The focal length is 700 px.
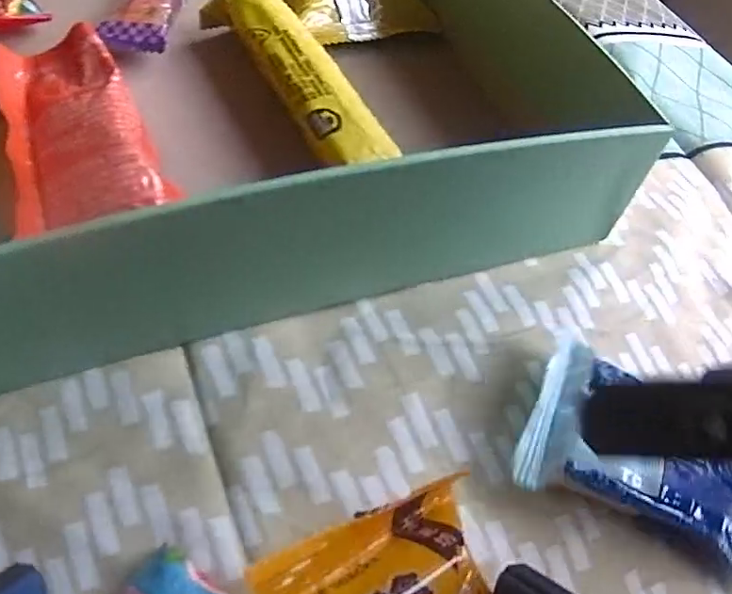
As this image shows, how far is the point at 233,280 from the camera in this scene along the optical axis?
6.86 inches

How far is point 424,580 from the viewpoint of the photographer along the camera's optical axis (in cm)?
12.3

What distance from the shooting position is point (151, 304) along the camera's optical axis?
16.7cm

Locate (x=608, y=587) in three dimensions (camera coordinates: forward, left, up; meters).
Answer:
(0.172, -0.069, -0.076)

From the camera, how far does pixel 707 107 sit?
12.64 inches

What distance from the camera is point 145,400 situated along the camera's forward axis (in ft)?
0.583

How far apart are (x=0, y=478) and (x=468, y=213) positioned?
0.470ft

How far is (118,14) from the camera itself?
0.252 meters

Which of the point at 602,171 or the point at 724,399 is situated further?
the point at 602,171

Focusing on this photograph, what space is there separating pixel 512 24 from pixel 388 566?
0.696 feet

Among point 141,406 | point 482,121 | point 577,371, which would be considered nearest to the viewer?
point 141,406

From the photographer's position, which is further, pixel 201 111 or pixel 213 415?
pixel 201 111

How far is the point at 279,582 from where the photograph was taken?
12.5 cm

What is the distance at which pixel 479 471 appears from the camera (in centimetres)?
18.6

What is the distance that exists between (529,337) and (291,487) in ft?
0.294

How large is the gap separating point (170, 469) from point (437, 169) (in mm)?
100

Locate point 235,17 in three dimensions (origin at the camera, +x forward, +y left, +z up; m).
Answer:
(0.251, 0.046, 0.108)

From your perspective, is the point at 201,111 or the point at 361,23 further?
the point at 361,23

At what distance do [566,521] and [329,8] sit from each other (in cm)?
21.3

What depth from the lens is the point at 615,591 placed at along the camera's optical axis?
0.172 meters

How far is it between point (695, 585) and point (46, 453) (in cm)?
18.6

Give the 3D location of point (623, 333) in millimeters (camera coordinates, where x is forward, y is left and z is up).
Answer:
(224, -86, -10)

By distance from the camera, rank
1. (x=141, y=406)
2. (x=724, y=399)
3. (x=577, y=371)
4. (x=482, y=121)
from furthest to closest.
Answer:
1. (x=482, y=121)
2. (x=577, y=371)
3. (x=141, y=406)
4. (x=724, y=399)
